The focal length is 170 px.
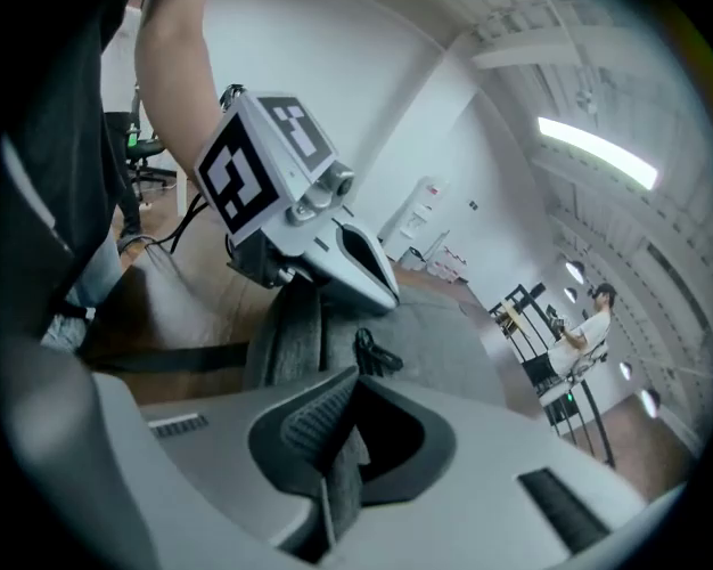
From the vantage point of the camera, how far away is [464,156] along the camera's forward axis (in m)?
1.838

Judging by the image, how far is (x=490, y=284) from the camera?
388.3cm

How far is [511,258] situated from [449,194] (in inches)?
110.05

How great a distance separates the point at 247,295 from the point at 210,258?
4.27 inches

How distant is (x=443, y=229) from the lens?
8.818 feet

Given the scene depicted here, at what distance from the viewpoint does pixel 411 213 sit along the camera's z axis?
6.990 ft

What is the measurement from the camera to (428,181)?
199.1 cm

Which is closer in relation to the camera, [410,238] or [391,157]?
[391,157]

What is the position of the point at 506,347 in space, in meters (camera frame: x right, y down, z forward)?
(0.732, 0.308, 0.649)

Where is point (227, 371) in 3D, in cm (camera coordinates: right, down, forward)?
(-15.6, 10.4, 16.5)

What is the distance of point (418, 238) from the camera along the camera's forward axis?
9.049ft

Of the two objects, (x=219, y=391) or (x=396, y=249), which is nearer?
(x=219, y=391)

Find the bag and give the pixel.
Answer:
(334,478)

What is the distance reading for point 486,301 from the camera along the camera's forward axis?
4.399 meters

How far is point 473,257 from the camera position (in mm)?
3210

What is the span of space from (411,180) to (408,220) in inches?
20.76

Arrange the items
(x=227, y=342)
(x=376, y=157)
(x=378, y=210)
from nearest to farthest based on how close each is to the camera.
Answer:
1. (x=227, y=342)
2. (x=376, y=157)
3. (x=378, y=210)

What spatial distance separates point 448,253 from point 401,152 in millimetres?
2017
